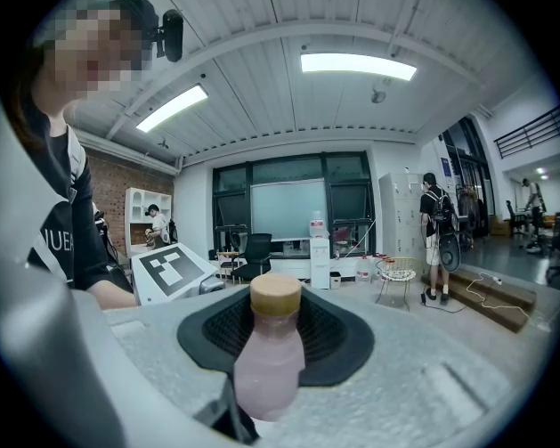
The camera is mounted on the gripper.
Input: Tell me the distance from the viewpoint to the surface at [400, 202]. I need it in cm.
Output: Depth: 168.9 cm.
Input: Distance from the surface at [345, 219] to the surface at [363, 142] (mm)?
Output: I'd say 1628 mm.
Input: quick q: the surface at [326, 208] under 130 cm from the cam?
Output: No
